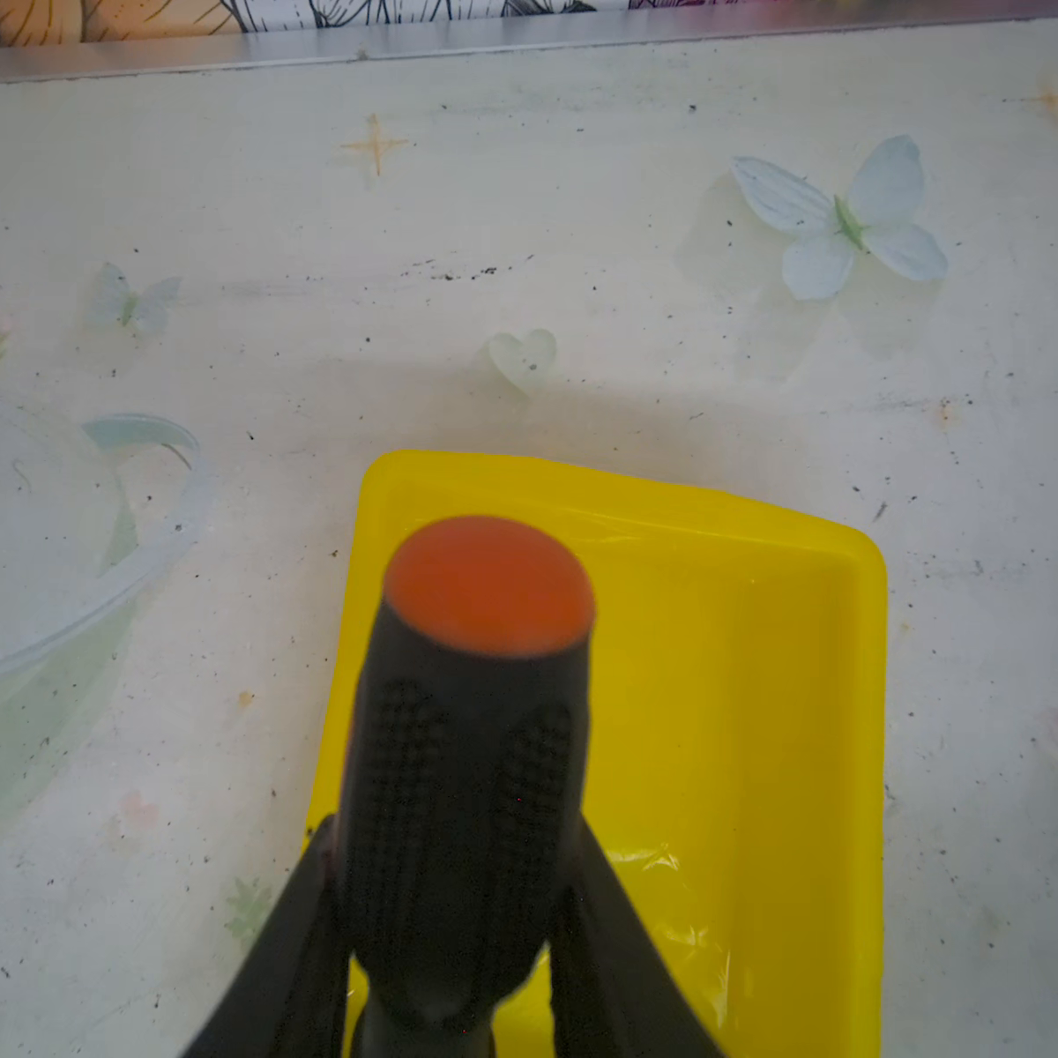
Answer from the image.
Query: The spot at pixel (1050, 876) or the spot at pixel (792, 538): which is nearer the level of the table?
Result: The spot at pixel (1050, 876)
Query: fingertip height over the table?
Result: 0.167 m
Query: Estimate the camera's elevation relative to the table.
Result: 0.270 m
